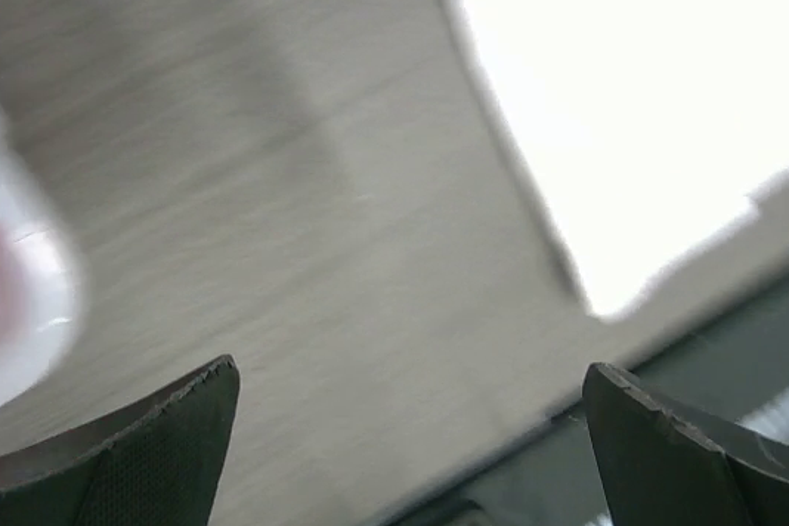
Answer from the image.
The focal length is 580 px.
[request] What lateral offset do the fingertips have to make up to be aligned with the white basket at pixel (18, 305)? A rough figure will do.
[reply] left: 11 cm
